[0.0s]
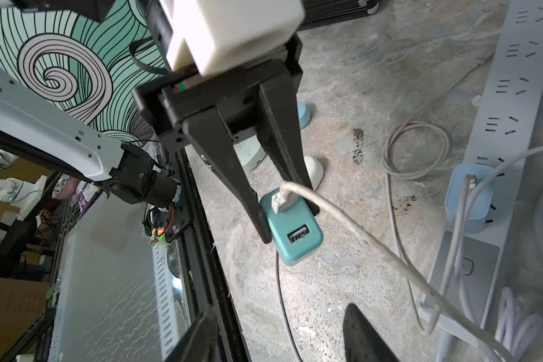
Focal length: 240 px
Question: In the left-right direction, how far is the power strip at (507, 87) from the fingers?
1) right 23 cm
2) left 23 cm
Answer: 1

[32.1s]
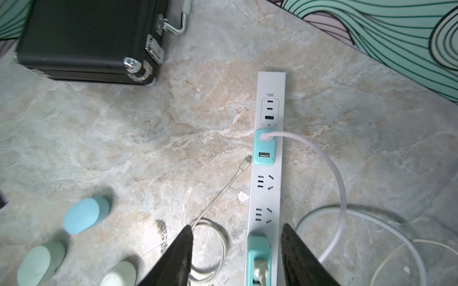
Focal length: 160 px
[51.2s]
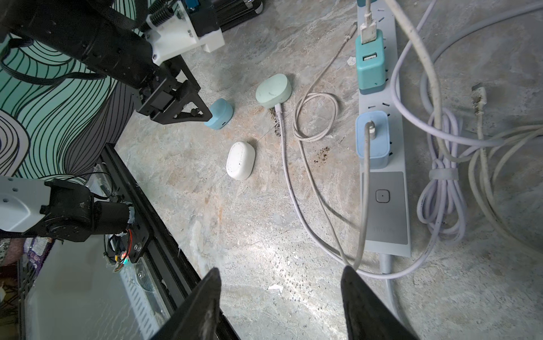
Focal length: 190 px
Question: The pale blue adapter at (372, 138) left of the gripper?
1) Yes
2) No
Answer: 2

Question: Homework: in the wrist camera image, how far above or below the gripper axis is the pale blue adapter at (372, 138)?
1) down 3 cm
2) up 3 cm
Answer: 2

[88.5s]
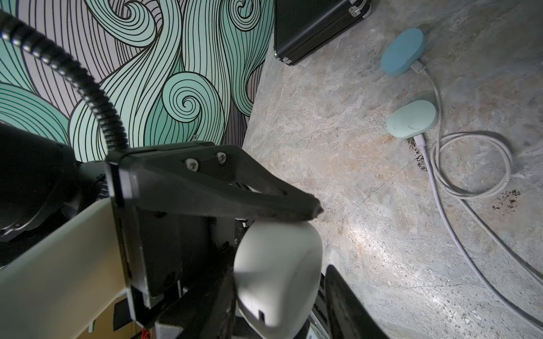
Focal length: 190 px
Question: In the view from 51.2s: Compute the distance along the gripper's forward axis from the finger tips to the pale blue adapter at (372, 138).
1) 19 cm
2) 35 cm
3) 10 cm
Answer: 3

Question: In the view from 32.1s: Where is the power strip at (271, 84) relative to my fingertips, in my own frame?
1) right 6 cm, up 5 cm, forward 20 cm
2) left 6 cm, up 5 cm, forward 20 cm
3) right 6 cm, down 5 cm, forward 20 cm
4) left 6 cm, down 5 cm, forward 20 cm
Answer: 1

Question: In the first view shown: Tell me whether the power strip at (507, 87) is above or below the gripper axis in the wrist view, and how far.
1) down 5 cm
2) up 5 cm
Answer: 2

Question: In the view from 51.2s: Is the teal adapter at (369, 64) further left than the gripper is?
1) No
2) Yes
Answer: 1

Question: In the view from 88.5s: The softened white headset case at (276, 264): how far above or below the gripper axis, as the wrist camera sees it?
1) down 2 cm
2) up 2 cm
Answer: 2

